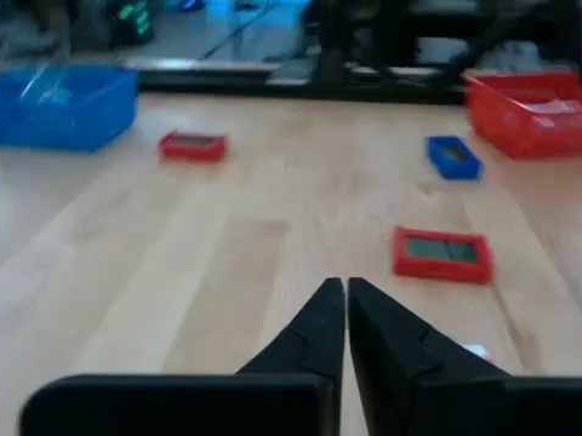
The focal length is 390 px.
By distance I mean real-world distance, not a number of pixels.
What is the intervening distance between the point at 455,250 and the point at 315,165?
0.17 m

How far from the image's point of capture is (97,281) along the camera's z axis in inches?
10.19

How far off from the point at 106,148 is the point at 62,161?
1.71 inches

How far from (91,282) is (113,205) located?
3.71 inches

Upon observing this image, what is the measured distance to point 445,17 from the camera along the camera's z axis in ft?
2.59

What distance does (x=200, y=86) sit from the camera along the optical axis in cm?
55.4

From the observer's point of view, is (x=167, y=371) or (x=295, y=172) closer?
(x=167, y=371)

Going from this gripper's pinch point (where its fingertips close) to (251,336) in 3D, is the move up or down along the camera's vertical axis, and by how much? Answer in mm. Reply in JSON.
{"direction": "down", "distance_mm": 46}

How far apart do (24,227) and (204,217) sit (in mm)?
138

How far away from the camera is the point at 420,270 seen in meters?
0.25

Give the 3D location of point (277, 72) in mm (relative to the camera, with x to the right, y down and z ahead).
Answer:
(-20, -214, 577)

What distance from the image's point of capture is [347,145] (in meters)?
0.42

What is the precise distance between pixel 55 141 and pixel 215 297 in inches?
11.27

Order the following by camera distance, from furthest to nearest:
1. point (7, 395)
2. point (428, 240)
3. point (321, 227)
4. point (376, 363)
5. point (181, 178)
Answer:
point (181, 178) > point (321, 227) > point (428, 240) > point (7, 395) > point (376, 363)

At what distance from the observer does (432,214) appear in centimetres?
31.1

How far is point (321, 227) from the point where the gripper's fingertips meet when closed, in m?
0.19

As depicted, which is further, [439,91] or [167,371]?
[439,91]

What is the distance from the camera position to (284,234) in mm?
295

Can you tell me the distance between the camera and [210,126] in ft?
1.53

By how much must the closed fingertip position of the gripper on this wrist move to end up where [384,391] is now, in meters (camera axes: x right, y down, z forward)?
(0.003, 0.012, -0.038)

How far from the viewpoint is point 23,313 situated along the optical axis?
0.781 ft

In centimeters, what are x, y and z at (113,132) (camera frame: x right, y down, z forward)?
(-19.4, -9.4, 43.7)

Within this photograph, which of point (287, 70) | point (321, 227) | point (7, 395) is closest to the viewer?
point (7, 395)

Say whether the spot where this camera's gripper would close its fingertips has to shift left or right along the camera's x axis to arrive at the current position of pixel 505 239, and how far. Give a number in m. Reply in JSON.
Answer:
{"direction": "right", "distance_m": 0.145}

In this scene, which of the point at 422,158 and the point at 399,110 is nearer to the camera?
the point at 422,158

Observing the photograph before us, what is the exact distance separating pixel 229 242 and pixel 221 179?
0.10 m

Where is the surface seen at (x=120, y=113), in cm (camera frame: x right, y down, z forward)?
(-18.8, -11.6, 44.1)
